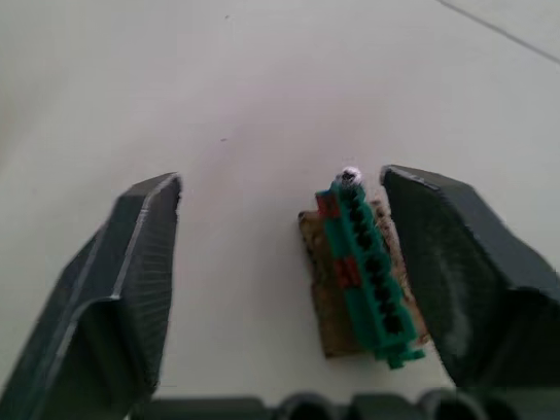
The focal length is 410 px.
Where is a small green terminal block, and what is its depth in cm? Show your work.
Position in the image: (383, 326)
Opposite edges: (332, 182), (398, 366)
Span in the image = √((398 - 332)² + (366 - 182)²) = 195 px
True span ≈ 5.0 cm
Depth = focal length · true span / span in the image = 410 · 5.0 / 195 = 10.5 cm
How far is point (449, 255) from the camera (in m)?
0.07
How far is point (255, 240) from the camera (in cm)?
12.5
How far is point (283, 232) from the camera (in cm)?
12.8
